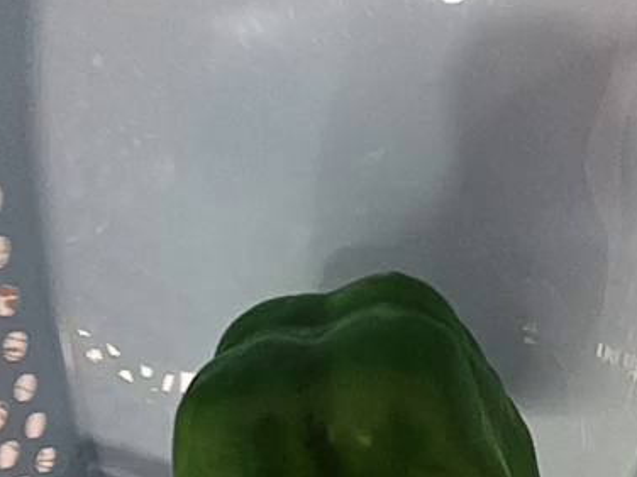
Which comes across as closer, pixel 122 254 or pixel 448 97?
pixel 448 97

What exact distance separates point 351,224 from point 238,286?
36 mm

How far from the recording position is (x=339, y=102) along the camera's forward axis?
0.432 ft

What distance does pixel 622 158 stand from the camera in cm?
12.2

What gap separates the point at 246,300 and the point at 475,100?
0.257 ft

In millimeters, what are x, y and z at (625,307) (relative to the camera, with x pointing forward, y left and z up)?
(135, -80, -18)

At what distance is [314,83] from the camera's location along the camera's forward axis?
13.1 cm

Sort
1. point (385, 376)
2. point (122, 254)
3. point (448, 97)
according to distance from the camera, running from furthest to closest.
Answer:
1. point (122, 254)
2. point (448, 97)
3. point (385, 376)

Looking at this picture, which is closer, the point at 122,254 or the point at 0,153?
the point at 0,153

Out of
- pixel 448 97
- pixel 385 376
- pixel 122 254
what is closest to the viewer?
pixel 385 376

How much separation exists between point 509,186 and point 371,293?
0.181ft

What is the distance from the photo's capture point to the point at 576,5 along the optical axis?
0.113m

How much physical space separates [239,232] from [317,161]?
1.11 inches

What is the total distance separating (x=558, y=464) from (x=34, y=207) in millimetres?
175

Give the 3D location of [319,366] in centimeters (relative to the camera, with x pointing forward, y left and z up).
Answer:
(7.9, 0.0, -1.8)

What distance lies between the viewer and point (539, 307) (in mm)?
140

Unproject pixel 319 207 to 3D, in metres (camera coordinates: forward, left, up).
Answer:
(0.141, 0.000, 0.008)

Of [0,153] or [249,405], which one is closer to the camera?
[249,405]

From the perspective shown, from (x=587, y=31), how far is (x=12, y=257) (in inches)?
6.25

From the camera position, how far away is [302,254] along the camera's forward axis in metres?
0.147

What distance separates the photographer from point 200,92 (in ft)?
0.450

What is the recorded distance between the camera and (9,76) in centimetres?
13.5

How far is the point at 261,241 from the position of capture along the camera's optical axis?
0.148 meters
